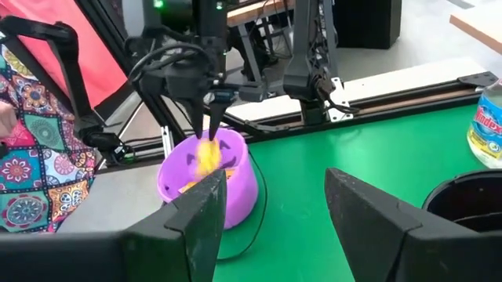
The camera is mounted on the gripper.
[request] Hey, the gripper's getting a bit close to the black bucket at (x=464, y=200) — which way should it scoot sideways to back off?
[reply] Left.
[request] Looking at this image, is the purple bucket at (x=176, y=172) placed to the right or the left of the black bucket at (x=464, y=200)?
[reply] Left.
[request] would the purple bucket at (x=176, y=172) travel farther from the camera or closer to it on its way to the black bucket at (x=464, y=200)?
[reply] Closer.
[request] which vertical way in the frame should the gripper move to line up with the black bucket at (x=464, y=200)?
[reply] Down.
